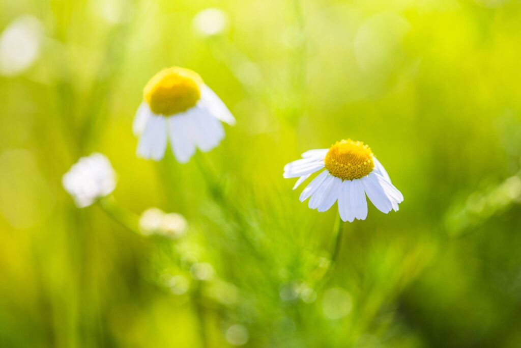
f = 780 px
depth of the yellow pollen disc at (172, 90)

approximately 123 mm

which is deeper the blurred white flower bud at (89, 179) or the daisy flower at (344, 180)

the blurred white flower bud

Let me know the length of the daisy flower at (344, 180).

approximately 17 mm

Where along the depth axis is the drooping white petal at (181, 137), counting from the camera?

approximately 120 mm

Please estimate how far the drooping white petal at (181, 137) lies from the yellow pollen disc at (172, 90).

approximately 9 mm

